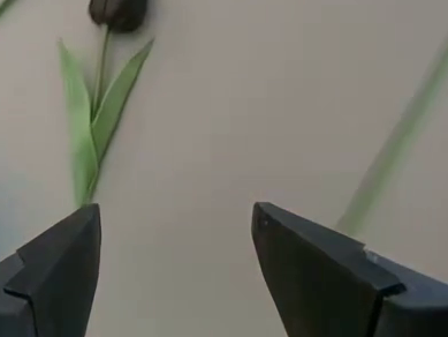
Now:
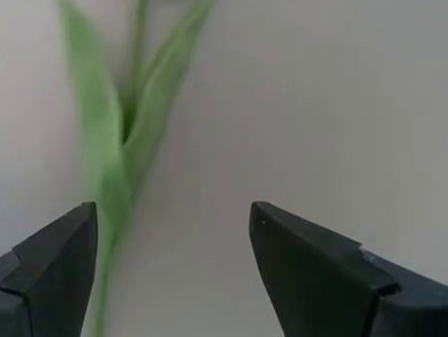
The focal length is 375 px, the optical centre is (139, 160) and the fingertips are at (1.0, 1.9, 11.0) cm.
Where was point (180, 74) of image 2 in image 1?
[130, 88]
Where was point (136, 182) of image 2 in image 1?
[100, 153]
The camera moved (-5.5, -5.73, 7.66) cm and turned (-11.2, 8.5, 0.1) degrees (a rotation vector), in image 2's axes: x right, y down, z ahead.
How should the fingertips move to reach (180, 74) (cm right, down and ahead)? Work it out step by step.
In image 1: (130, 88)
Lens distortion: small
Without the rotation = (130, 88) rotated by (11.2, -8.5, -0.1) degrees = (71, 6)
Shift in x = 71 - 180 = -109 px
Pixels from centre = 71 - 139 = -68 px
Depth = (focal length * move right - pixels from centre * move ahead) / shift = (375 * (-5.5) - (-68) * 7.66) / (-109) = (-2062.5 - (-520.88)) / (-109) = -1541.62 / (-109) = 14.1 cm
Right of the camera = (x - centre x) * depth / focal length = (180 - 139) * 14.1 / 375 = 1.5 cm
Down from the camera = (y - centre y) * depth / focal length = (74 - 160) * 14.1 / 375 = -3.2 cm
From the fingertips = (right, down, depth) - fingertips = (1.5, -3.2, 14.1) - (1.0, 1.9, 11.0) = (0.5, -5.1, 3.1) cm
Would closing now pinch that exact spot? no
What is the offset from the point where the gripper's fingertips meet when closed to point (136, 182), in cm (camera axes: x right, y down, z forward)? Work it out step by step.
In image 1: (100, 153)
Lens distortion: small
Without the rotation = (100, 153) rotated by (11.2, -8.5, -0.1) degrees = (41, 77)
Shift in y = 77 - 182 = -105 px
Pixels from centre = 77 - 160 = -83 px
Depth = (focal length * move down - pixels from centre * move ahead) / shift = (375 * (-5.73) - (-83) * 7.66) / (-105) = (-2148.75 - (-635.78)) / (-105) = -1512.97 / (-105) = 14.4 cm
Right of the camera = (x - centre x) * depth / focal length = (136 - 139) * 14.4 / 375 = -0.1 cm
Down from the camera = (y - centre y) * depth / focal length = (182 - 160) * 14.4 / 375 = 0.8 cm
From the fingertips = (right, down, depth) - fingertips = (-0.1, 0.8, 14.4) - (1.0, 1.9, 11.0) = (-1.1, -1.1, 3.4) cm
Would closing now pinch that exact spot? no
